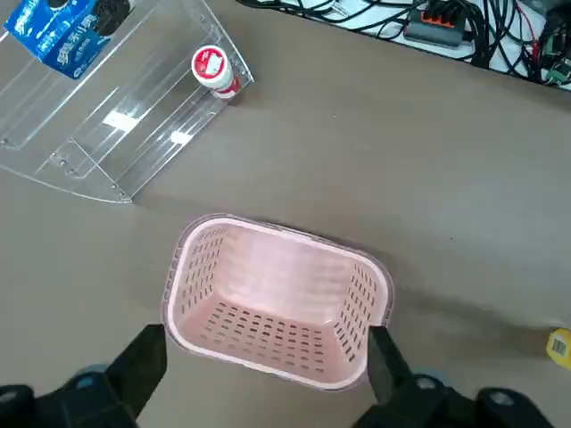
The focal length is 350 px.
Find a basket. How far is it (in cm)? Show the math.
Location: (207, 242)
Opposite edges: (256, 369), (297, 231)
Size in pixels = √((297 - 256)² + (369 - 231)²) = 144 px
Real size ≈ 20.2 cm
Distance = focal length · real size / size in pixels = 350 · 20.2 / 144 = 49.1 cm
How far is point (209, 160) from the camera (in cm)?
62.3
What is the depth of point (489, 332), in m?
0.63
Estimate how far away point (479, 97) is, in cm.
60.0
